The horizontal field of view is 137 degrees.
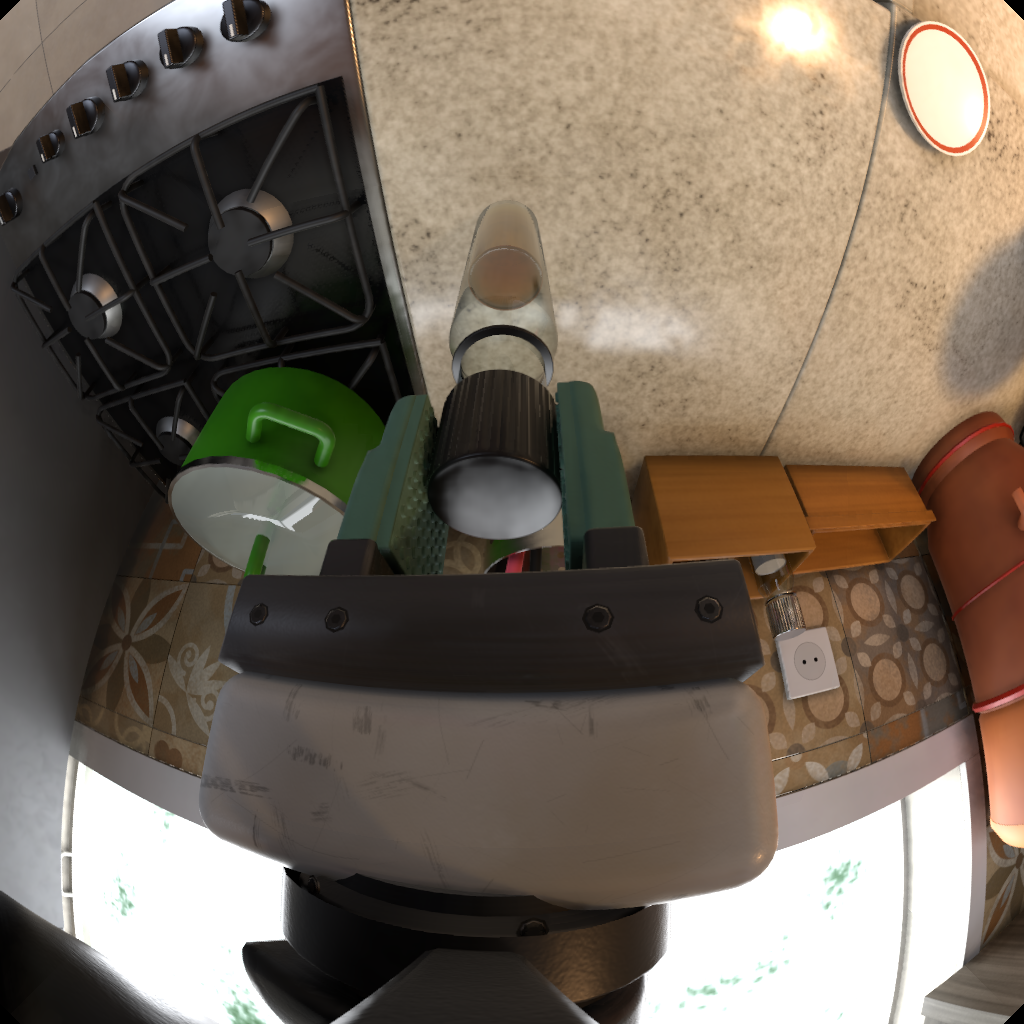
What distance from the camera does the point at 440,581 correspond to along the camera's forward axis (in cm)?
7.0

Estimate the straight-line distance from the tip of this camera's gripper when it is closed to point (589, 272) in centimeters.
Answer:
21.9

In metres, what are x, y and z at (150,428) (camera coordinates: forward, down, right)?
(0.453, -0.120, -0.520)

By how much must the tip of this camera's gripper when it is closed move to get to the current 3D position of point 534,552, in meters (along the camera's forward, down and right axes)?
(0.264, 0.061, 0.024)

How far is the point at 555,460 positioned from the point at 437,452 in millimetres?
30

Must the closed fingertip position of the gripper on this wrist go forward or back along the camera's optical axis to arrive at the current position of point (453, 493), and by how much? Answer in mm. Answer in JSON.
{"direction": "back", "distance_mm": 21}

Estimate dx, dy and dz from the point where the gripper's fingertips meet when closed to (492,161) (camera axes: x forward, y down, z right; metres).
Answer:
(0.078, -0.199, -0.009)

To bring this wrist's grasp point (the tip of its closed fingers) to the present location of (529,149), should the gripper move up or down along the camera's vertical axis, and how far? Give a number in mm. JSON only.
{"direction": "up", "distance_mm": 204}

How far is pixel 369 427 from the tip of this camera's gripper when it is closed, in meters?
0.29

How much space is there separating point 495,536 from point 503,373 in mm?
47

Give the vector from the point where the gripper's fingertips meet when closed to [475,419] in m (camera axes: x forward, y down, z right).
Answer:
(-0.024, 0.000, -0.006)

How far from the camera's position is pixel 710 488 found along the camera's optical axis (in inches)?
15.98

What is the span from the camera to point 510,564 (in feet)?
1.00

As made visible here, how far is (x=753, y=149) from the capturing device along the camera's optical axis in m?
0.18

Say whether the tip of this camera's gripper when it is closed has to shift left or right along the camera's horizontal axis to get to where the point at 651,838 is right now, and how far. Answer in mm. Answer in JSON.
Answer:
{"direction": "right", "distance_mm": 21}

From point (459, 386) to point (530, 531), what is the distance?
1.84 inches

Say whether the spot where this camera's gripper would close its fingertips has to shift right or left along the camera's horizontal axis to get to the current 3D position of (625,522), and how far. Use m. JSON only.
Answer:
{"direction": "right", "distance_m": 0.025}

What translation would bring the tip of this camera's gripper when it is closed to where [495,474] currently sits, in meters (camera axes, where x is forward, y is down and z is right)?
(-0.027, 0.014, 0.000)

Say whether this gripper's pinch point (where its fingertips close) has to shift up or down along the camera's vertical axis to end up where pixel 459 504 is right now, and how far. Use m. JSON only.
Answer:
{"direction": "down", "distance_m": 0.021}

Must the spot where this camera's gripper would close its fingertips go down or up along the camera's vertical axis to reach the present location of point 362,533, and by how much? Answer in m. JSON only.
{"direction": "down", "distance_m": 0.028}
